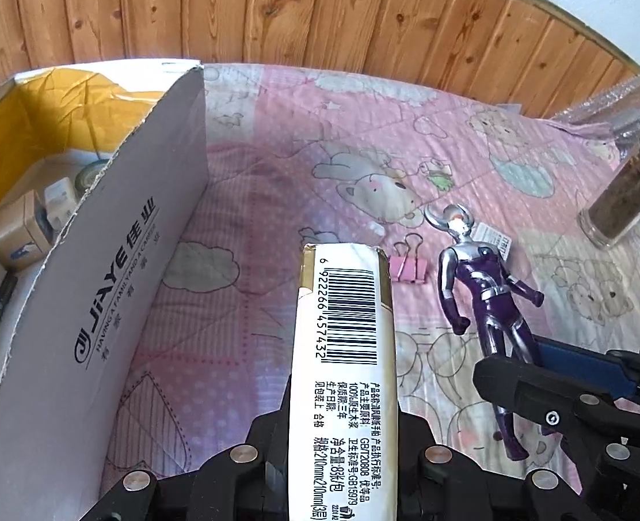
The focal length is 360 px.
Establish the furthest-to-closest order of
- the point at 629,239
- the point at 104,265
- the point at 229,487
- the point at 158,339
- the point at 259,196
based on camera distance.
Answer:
the point at 629,239 → the point at 259,196 → the point at 158,339 → the point at 104,265 → the point at 229,487

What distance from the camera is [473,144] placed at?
43.0cm

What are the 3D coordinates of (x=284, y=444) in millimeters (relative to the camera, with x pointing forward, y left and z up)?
(79, 9, -44)

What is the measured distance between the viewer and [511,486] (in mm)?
63

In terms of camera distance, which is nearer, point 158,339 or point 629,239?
point 158,339

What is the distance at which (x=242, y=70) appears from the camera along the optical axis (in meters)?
0.433

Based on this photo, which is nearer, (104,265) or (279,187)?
(104,265)

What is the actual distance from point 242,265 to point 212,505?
0.218 meters

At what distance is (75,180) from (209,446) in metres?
0.263

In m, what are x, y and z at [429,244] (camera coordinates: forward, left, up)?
(0.315, -0.099, 0.016)

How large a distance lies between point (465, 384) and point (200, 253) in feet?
0.745

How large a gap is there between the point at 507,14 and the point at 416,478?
598 millimetres

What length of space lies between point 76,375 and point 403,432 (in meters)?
0.152

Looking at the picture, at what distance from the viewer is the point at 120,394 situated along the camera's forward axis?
19.5 cm

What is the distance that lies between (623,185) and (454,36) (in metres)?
0.316

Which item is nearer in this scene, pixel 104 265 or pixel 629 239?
pixel 104 265

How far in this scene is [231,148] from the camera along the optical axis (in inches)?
13.46

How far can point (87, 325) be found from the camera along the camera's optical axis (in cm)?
14.8

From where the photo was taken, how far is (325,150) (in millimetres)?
359

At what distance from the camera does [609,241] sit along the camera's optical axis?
1.212 ft

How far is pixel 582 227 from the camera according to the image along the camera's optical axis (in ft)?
1.264

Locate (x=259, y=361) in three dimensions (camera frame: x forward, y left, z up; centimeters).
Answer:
(22.8, 4.0, -6.6)

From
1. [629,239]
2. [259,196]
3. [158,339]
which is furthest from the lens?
[629,239]
